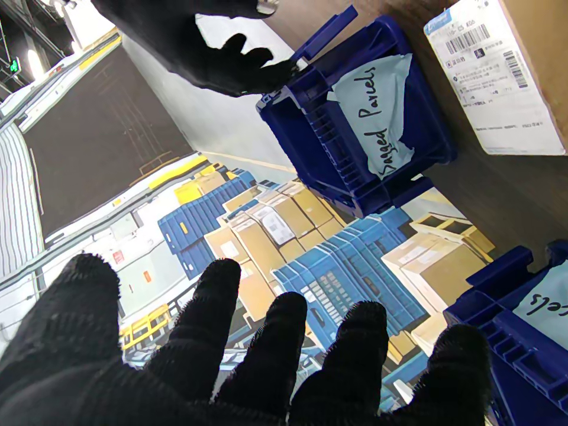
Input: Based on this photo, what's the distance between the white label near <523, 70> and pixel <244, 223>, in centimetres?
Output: Around 47 cm.
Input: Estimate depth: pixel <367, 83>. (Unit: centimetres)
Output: Around 37 cm.
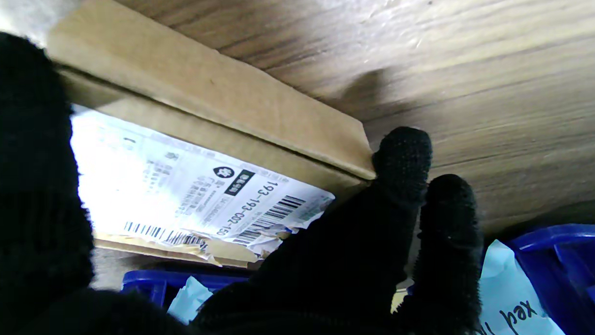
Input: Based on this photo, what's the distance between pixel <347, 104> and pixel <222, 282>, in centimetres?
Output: Around 20 cm.
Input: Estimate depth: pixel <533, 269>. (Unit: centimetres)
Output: Around 21 cm.
